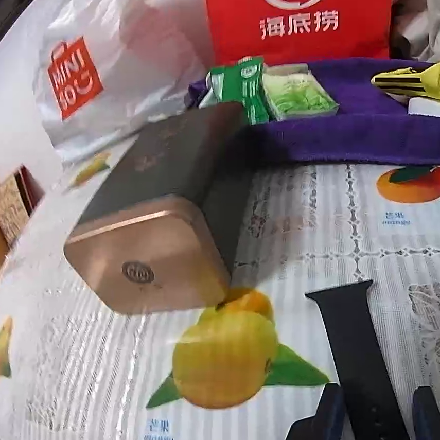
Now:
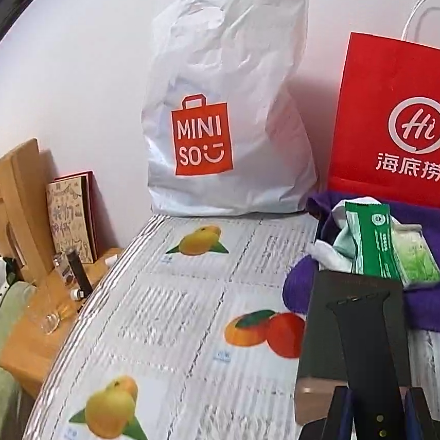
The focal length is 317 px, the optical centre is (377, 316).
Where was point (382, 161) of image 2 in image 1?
[265, 29]
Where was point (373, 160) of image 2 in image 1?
[256, 31]
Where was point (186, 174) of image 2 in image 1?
[68, 116]
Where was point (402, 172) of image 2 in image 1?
[292, 32]
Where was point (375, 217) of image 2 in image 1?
[245, 71]
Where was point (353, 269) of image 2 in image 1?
hidden
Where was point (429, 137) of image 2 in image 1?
out of view
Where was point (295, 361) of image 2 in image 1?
hidden
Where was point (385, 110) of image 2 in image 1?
out of view
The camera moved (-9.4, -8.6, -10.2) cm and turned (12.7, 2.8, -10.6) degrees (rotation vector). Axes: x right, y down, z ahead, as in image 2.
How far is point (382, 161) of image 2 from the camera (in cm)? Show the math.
Match in image 1: (265, 29)
Lens distortion: too large to triangulate
Depth ≈ 41.4 cm
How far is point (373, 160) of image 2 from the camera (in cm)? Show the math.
Match in image 1: (256, 31)
Lens distortion: too large to triangulate
Depth ≈ 41.2 cm
